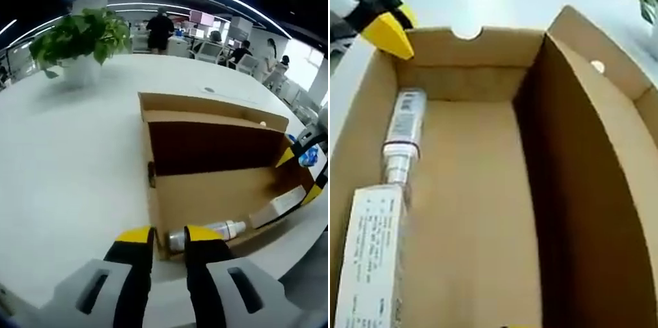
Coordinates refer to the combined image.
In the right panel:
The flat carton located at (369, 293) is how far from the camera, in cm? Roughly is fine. 10 cm
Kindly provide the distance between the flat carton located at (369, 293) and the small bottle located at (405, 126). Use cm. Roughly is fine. 15 cm
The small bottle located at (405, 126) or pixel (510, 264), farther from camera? the small bottle located at (405, 126)
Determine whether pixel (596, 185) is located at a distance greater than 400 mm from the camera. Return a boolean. false
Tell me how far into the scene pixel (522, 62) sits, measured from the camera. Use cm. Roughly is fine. 26 cm
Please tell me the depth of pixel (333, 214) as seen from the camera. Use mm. 118 mm
